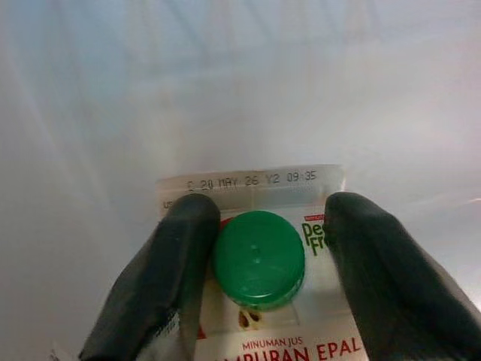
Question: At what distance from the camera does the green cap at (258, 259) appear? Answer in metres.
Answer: 0.084 m.

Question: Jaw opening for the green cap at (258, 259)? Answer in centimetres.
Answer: 2.6 cm.

